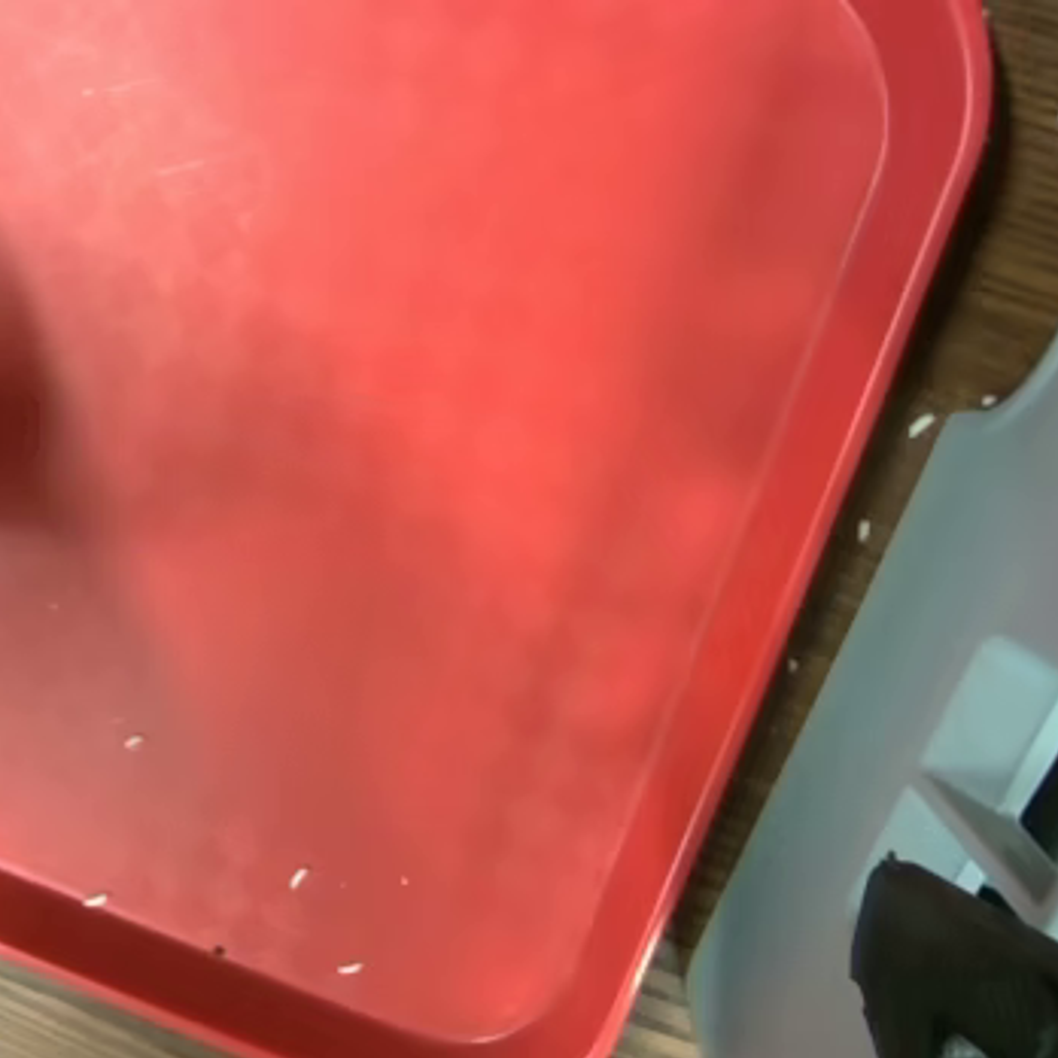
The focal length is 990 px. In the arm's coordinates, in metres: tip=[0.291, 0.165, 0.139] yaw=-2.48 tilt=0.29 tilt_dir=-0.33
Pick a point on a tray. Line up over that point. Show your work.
Tray: pixel (259, 363)
Spot straight below the gripper: (491, 578)
Offset right in the image ≈ -0.057 m
Offset up in the image ≈ 0.051 m
Image right, in the arm's axes = (cos(yaw), sin(yaw)) = (cos(-2.48), sin(-2.48)) = (-0.789, -0.614)
Image up, in the arm's axes = (-sin(yaw), cos(yaw)) = (0.614, -0.789)
Move = offset right · image right + offset up · image up = -0.057 · (-0.789, -0.614) + 0.051 · (0.614, -0.789) = (0.076, -0.005) m
Target = tip + move = (0.291, 0.165) + (0.076, -0.005) = (0.367, 0.160) m
Distance to move = √(0.076² + (-0.005)²) = 0.076 m
Lined up before moving (within 0.02 m)? 0.076 ≥ 0.02, so no
